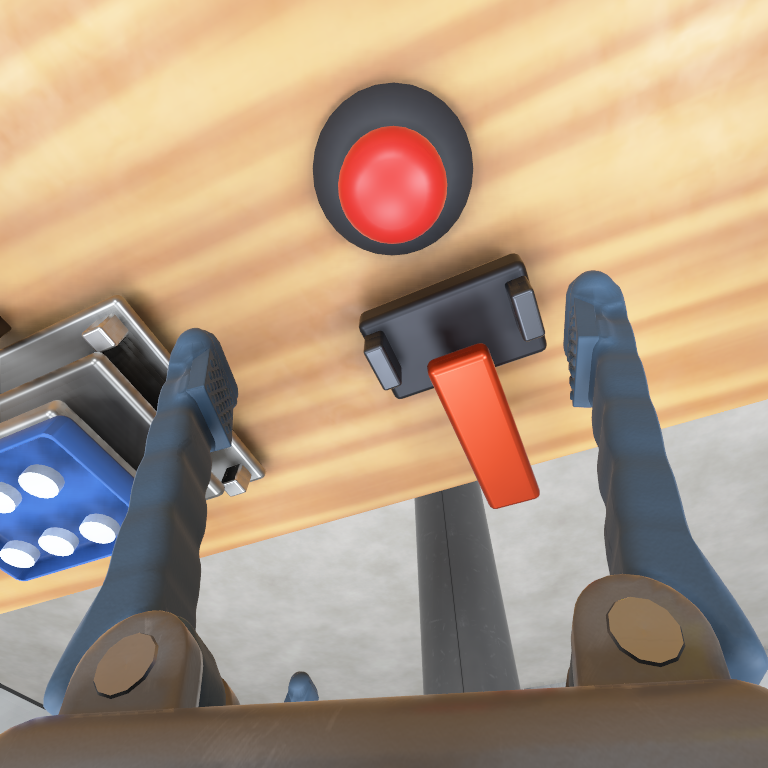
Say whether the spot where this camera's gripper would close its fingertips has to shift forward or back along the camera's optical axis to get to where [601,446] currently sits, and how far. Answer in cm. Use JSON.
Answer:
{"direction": "back", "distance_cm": 6.7}

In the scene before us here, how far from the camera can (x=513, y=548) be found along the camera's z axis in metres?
1.803

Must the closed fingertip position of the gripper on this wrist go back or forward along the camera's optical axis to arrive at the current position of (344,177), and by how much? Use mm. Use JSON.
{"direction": "forward", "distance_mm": 105}

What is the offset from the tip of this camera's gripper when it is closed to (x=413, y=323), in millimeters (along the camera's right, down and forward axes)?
(20, -28, 175)

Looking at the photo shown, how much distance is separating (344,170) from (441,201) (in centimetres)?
6.2

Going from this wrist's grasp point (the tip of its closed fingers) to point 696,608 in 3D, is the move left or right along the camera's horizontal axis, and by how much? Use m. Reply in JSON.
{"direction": "right", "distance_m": 0.041}

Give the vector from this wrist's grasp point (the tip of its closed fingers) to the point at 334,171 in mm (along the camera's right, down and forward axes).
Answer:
(-34, -120, 125)

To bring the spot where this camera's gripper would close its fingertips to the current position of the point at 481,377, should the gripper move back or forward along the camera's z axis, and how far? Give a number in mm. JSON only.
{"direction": "forward", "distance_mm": 147}

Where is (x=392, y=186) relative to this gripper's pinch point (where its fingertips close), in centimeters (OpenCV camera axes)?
(0.3, -10.0, 10.1)

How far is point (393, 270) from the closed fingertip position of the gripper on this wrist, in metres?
0.205

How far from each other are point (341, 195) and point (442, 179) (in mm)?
63

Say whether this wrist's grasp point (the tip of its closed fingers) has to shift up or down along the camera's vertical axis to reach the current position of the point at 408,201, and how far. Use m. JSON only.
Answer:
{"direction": "up", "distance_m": 0.093}

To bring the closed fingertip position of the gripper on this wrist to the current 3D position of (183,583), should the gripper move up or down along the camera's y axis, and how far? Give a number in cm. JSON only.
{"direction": "down", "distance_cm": 6.0}

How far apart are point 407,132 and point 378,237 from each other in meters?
0.062

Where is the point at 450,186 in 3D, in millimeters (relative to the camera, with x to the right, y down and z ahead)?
(43, -129, 305)

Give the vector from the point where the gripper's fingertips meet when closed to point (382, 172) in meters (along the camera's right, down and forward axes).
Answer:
(-0.003, -0.106, 0.097)

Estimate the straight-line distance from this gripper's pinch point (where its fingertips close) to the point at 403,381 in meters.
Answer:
0.207

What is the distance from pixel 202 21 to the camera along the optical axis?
0.918ft

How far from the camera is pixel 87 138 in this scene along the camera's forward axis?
1.041 ft

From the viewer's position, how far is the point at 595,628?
65 millimetres
